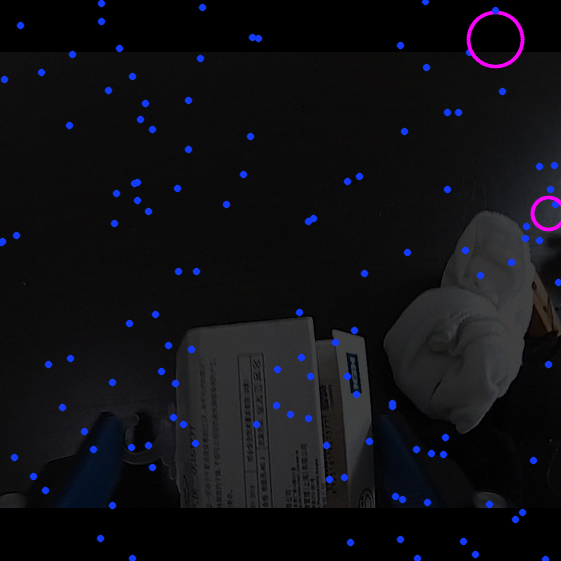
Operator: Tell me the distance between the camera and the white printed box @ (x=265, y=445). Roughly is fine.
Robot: 9 cm.
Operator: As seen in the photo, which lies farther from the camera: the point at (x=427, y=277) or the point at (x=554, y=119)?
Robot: The point at (x=554, y=119).
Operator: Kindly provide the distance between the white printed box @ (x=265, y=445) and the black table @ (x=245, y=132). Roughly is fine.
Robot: 13 cm.
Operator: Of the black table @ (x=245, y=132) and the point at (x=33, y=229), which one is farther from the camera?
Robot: The black table @ (x=245, y=132).
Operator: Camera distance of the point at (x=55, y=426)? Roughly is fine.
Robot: 12 cm.
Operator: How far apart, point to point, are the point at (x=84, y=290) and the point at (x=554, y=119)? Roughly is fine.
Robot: 29 cm.
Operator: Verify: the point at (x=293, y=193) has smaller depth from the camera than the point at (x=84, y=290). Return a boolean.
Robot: False
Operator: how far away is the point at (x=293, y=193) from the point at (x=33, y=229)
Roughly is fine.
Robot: 11 cm.
